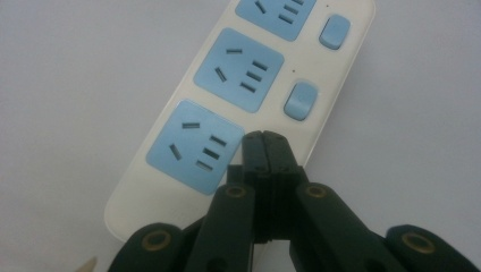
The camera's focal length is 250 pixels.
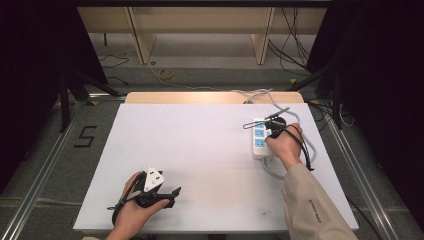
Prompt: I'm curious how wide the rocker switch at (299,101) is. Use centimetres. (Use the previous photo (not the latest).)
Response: 1.2 cm

